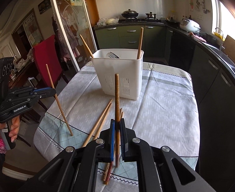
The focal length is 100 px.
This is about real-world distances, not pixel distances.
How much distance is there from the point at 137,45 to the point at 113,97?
62.48 inches

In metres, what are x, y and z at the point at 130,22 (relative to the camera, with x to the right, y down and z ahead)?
(0.227, -1.279, 1.292)

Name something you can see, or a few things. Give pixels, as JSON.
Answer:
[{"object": "darker chopstick", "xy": [116, 96]}]

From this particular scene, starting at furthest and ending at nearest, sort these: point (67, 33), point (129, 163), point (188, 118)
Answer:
point (67, 33) > point (188, 118) > point (129, 163)

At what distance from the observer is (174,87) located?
337 mm

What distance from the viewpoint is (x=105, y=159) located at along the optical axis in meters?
0.06

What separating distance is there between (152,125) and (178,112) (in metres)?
0.11

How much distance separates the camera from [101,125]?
27.8 cm

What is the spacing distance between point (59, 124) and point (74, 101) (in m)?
0.12

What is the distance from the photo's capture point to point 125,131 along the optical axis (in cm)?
9.3

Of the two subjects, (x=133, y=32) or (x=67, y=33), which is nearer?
(x=67, y=33)

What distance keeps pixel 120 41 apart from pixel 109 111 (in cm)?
160.6

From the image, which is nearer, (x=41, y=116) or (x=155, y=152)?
(x=155, y=152)

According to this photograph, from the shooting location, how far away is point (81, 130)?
27.9 cm

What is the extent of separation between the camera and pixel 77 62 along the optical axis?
0.99m

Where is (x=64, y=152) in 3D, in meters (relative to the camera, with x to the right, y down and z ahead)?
(-0.042, 0.045, 0.058)

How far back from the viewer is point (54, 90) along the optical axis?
7.12 inches

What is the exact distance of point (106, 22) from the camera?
1.41 meters
